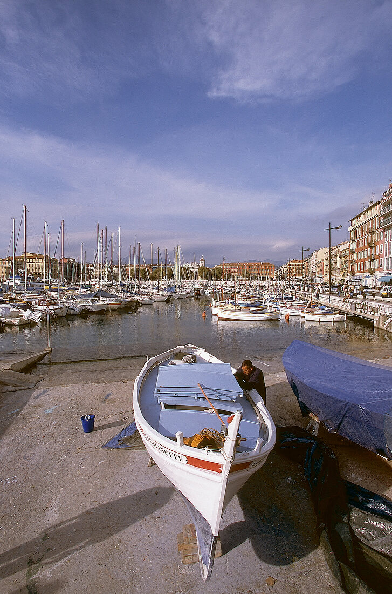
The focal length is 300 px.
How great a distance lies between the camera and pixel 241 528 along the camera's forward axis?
4566 millimetres

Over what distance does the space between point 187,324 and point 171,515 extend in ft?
111

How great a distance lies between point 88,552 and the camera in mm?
4141

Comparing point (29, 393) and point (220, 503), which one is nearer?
point (220, 503)

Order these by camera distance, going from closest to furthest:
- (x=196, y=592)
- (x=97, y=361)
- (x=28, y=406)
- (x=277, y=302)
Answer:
1. (x=196, y=592)
2. (x=28, y=406)
3. (x=97, y=361)
4. (x=277, y=302)

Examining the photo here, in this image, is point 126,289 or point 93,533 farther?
point 126,289

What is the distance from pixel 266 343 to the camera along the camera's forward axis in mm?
26250

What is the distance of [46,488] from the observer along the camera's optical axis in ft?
17.8

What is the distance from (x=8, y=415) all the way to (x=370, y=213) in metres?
71.3

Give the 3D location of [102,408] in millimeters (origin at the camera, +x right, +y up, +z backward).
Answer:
(-2864, -3418, -9094)

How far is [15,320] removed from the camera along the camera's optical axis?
35.3m

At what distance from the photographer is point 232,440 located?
3.72 m

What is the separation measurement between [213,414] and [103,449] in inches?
112

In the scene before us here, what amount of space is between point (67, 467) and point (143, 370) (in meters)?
2.88

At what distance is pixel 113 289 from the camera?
6700 cm

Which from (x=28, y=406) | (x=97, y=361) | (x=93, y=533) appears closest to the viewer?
(x=93, y=533)

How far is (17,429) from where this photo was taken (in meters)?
7.68

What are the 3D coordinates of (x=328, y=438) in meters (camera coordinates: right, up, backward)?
(3.21, -3.42, -7.19)

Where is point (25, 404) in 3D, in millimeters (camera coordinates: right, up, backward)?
(-5438, -3416, -9453)

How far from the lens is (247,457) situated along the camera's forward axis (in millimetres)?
3988

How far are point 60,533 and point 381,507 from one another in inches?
190

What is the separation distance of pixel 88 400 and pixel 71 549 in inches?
231

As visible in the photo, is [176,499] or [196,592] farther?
[176,499]
